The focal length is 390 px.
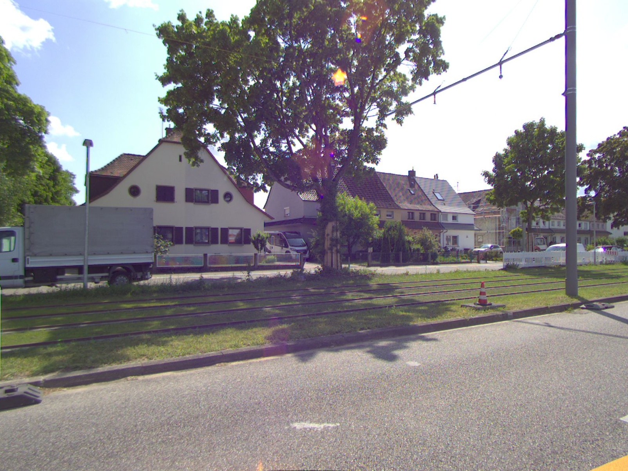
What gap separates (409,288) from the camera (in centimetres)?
1293

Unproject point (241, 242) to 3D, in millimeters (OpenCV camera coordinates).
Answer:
(-5694, 553, 30186)

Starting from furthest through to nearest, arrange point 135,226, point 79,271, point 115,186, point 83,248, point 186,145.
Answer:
1. point 115,186
2. point 186,145
3. point 135,226
4. point 79,271
5. point 83,248

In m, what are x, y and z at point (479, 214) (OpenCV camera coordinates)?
(23.88, -2.85, 56.27)

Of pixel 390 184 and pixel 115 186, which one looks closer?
pixel 115 186

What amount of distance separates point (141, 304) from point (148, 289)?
262 centimetres

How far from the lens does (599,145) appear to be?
3636cm

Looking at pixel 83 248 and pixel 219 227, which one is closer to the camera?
pixel 83 248

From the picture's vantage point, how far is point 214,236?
28.9 meters

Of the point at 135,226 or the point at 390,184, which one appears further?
the point at 390,184

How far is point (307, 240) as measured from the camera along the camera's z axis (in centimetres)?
3607

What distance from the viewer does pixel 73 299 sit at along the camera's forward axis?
10.4 metres

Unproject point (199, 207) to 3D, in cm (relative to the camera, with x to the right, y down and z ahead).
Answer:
(-845, -203, 2857)

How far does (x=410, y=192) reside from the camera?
4847cm

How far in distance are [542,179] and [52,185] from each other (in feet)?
141

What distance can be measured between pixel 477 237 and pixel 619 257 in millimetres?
25273

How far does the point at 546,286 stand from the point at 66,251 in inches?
634

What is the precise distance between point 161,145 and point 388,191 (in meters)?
27.4

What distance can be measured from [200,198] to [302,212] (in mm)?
11678

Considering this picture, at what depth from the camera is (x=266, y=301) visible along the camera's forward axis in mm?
10288

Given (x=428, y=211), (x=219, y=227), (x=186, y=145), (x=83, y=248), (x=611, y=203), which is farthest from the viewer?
(x=428, y=211)

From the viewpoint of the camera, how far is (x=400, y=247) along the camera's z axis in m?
31.1

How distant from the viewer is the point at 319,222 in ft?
60.1
